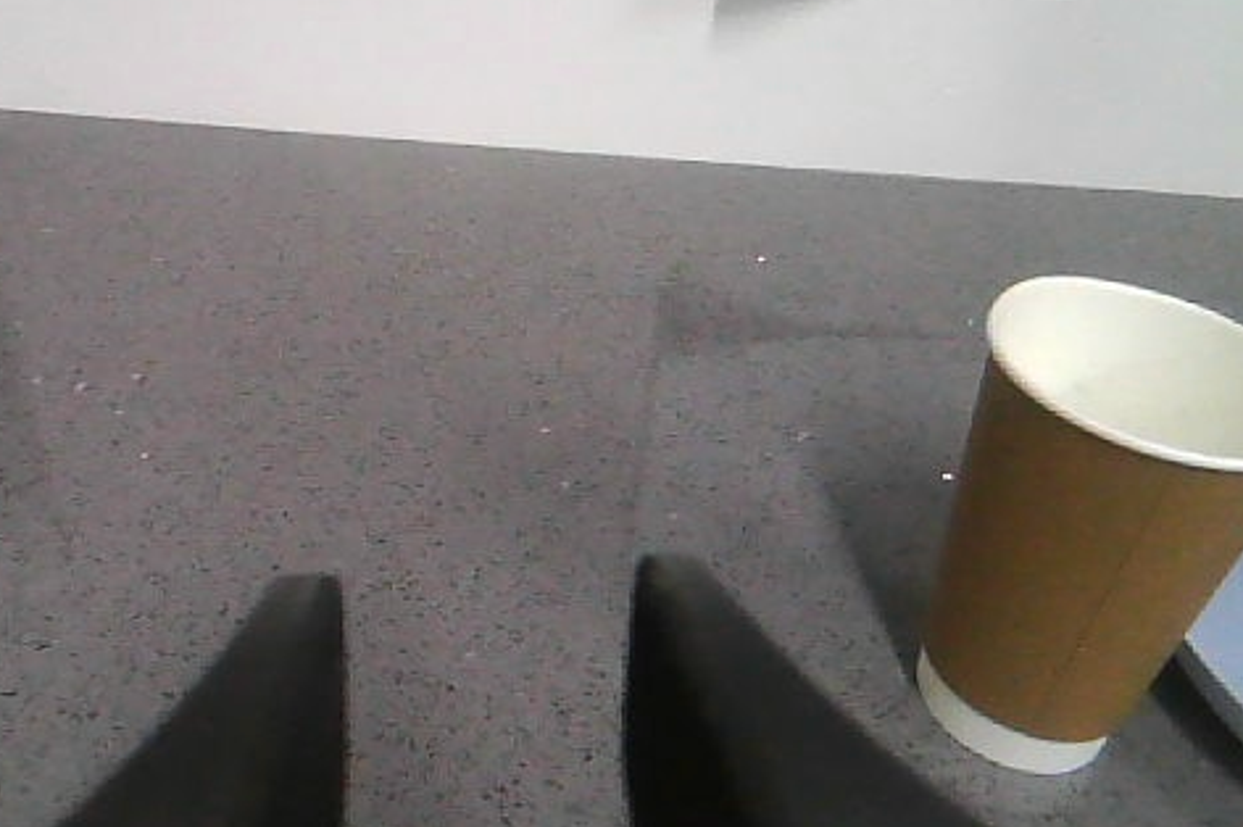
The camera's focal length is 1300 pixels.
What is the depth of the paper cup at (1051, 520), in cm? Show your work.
True size ~ 14.3 cm
Edge pixels: (923, 693), (1208, 311)
Size in pixels = sqrt((1208 - 923)**2 + (693 - 311)**2) = 477 px
Depth = focal length * true size / size in pixels = 1300 * 14.3 / 477 = 39.0 cm
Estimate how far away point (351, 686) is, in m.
0.392
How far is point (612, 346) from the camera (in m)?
0.570
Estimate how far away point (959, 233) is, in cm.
69.9
